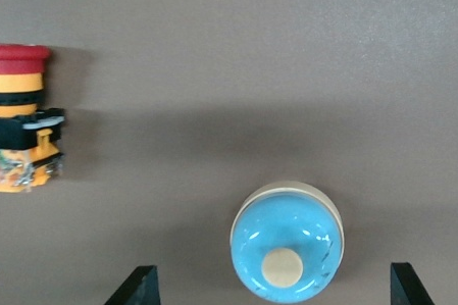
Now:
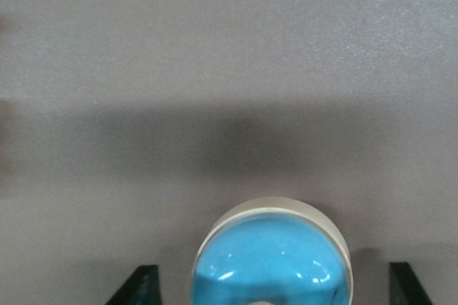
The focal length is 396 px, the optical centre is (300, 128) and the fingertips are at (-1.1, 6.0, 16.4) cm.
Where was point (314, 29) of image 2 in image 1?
[317, 61]
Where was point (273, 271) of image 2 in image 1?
[289, 229]
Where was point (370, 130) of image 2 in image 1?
[356, 132]
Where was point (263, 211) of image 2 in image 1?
[281, 190]
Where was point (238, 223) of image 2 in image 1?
[264, 198]
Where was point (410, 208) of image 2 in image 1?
[385, 189]
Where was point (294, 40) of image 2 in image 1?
[303, 69]
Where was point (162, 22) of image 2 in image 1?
[208, 56]
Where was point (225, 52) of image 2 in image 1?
[253, 77]
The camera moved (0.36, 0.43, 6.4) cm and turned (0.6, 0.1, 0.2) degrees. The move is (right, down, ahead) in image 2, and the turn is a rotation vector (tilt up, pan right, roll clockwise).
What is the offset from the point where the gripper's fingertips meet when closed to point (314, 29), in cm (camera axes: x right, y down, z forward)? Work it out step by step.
In image 1: (317, 61)
Lens distortion: small
Corrected for the turn = (317, 61) rotated by (-0.6, -0.1, -0.2) degrees = (316, 65)
Shift in y = 65 - 29 = 36 px
Pixels from centre = 65 - 128 = -63 px
Depth = (focal length · move down - pixels from centre · move ahead) / shift = (396 · 0.43 - (-63) · 6.4) / 36 = (170.28 - (-403.2)) / 36 = 573.48 / 36 = 15.9 cm
Right of the camera = (x - centre x) · depth / focal length = (314 - 300) · 15.9 / 396 = 0.6 cm
Down from the camera = (y - centre y) · depth / focal length = (29 - 128) · 15.9 / 396 = -4.0 cm
From the fingertips = (right, down, depth) - fingertips = (0.6, -4.0, 15.9) - (-1.1, 6.0, 16.4) = (1.7, -10.0, -0.5) cm
Between the fingers? no
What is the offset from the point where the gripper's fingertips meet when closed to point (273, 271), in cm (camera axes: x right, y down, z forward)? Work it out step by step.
In image 1: (289, 229)
Lens distortion: small
Corrected for the turn = (289, 229) rotated by (-0.6, -0.1, -0.2) degrees = (289, 233)
Shift in y = 233 - 271 = -38 px
Pixels from centre = 233 - 128 = 105 px
Depth = (focal length · move down - pixels from centre · move ahead) / shift = (396 · 0.43 - 105 · 6.4) / (-38) = (170.28 - 672) / (-38) = -501.72 / (-38) = 13.2 cm
Right of the camera = (x - centre x) · depth / focal length = (273 - 300) · 13.2 / 396 = -0.9 cm
Down from the camera = (y - centre y) · depth / focal length = (271 - 128) · 13.2 / 396 = 4.8 cm
From the fingertips = (right, down, depth) - fingertips = (-0.9, 4.8, 13.2) - (-1.1, 6.0, 16.4) = (0.2, -1.2, -3.2) cm
Between the fingers? maybe
